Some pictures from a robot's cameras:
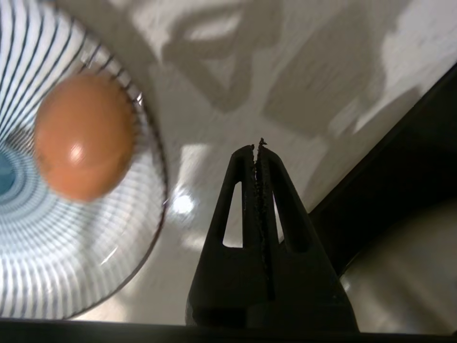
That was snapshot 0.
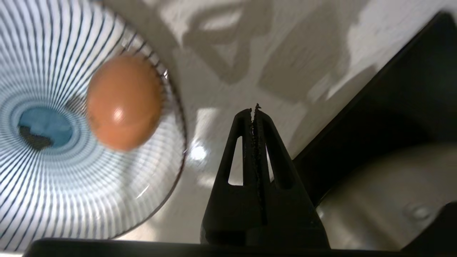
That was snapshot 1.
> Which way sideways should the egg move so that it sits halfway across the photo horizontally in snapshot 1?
right
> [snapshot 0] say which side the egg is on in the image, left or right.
left
